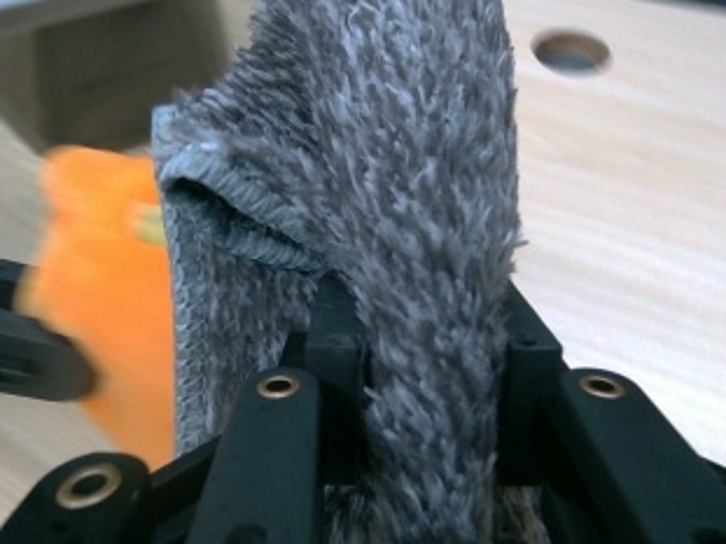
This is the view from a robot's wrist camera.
Could you estimate how far pixel x=458, y=87 is from the camera?
7.2 centimetres.
Looking at this photo, is pixel x=363, y=337 farther from the camera than pixel x=36, y=447?
No.
Looking at this photo, what's the depth of pixel x=584, y=24?
35.4 centimetres.
Which is closer: pixel x=99, y=108, pixel x=582, y=414?
Pixel x=582, y=414.
Guess how far pixel x=398, y=148 is from the lens.
7.3 centimetres.
